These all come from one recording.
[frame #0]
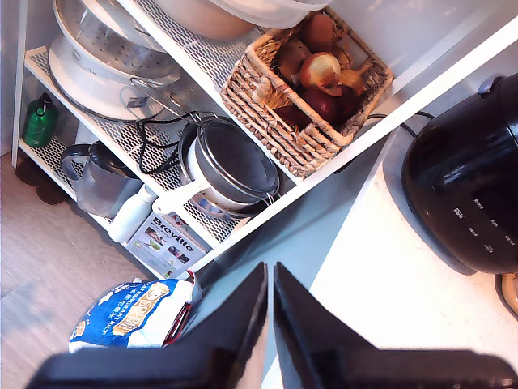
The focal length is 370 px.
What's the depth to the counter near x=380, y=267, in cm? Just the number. 46.3
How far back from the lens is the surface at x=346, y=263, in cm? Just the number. 43.3
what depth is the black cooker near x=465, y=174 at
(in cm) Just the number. 45.9
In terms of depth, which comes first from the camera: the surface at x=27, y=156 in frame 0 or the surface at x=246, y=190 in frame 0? surface at x=246, y=190 in frame 0
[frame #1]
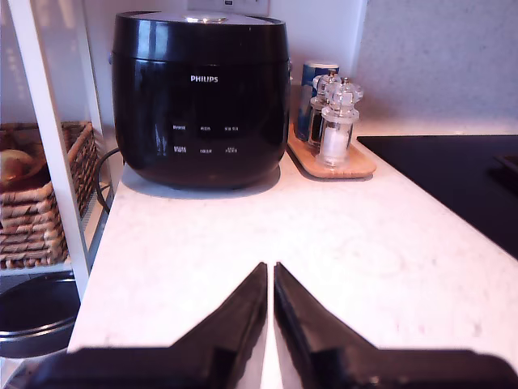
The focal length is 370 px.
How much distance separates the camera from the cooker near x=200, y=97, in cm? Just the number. 41.3
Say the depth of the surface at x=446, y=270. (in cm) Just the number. 37.9
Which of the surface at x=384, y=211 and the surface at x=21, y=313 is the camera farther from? surface at x=21, y=313
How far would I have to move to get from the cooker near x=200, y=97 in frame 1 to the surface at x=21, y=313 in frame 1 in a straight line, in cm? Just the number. 52.8
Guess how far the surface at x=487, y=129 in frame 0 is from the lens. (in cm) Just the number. 44.3
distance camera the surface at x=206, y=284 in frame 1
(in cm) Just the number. 34.3
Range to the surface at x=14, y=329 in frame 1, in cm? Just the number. 59.6
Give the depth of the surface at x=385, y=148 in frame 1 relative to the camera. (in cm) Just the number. 69.7
